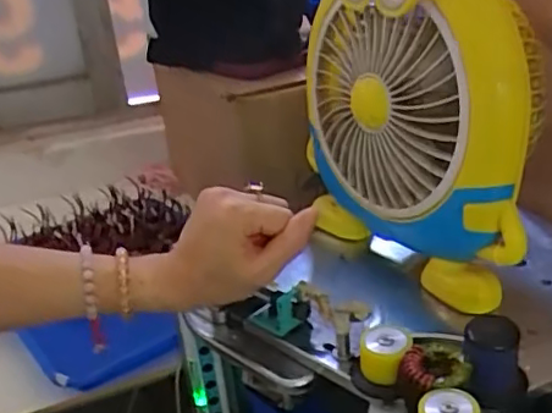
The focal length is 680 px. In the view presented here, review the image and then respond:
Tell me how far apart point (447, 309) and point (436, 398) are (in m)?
0.164

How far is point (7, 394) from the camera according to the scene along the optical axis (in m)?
0.688

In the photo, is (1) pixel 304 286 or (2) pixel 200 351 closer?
(1) pixel 304 286

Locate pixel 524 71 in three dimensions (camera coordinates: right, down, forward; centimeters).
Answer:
(18.5, -10.1, 49.0)

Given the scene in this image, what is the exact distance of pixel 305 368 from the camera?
49.9 cm

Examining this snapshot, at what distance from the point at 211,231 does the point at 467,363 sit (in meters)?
0.194

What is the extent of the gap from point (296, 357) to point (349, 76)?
0.788 feet

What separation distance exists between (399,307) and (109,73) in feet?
2.345

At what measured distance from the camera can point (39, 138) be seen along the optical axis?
109.1cm

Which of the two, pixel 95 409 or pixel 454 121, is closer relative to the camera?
pixel 454 121

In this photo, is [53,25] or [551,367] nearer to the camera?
[551,367]

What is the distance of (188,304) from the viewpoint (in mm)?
511

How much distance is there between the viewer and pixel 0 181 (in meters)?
1.109

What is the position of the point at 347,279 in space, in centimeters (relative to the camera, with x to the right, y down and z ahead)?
(6.6, 6.7, 62.8)

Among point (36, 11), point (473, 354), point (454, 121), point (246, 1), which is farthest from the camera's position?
point (36, 11)

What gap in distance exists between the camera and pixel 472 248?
53.1 centimetres

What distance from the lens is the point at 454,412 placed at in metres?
0.387

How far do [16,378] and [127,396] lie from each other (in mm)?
450

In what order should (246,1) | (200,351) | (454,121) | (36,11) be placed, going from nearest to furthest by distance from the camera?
(454,121) → (200,351) → (246,1) → (36,11)

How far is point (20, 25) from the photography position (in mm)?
1098

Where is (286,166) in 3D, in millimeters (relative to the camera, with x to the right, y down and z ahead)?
(13, -47, 814)

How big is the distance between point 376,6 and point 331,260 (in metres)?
0.242

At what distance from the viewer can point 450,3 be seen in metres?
0.480
